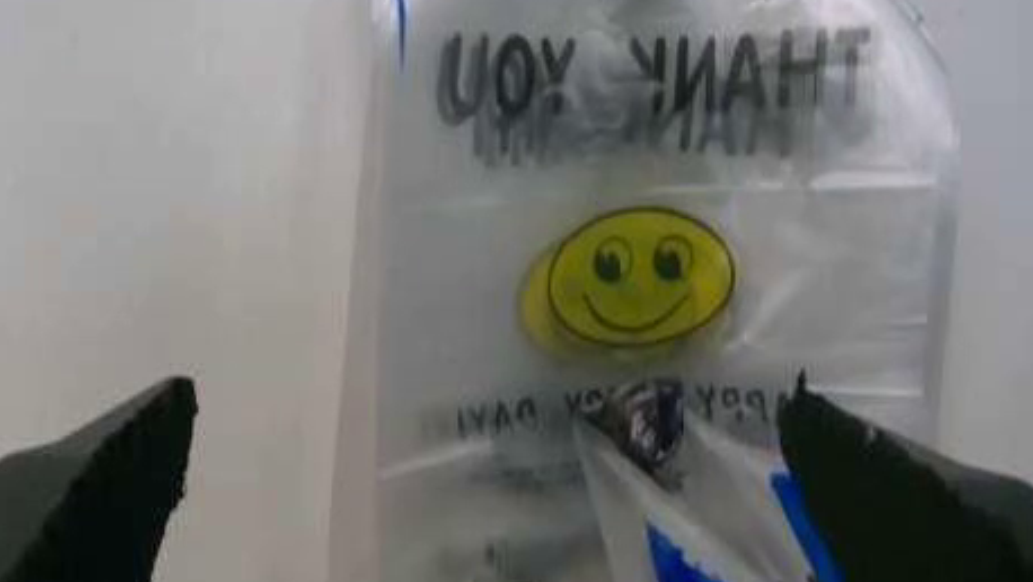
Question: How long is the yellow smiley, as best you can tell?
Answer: 12.0cm

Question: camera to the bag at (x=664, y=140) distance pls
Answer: 40.6cm

